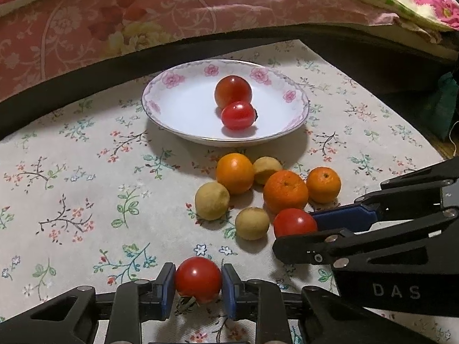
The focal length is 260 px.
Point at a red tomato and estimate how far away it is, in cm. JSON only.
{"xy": [198, 279], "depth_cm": 14.3}
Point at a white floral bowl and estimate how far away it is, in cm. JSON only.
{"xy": [166, 88], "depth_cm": 29.8}
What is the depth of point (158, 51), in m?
0.319
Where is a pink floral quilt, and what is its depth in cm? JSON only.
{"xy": [95, 31], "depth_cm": 26.5}
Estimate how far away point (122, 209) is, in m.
0.214
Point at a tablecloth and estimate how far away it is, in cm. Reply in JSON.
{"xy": [43, 190], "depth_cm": 22.9}
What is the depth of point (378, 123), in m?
0.293
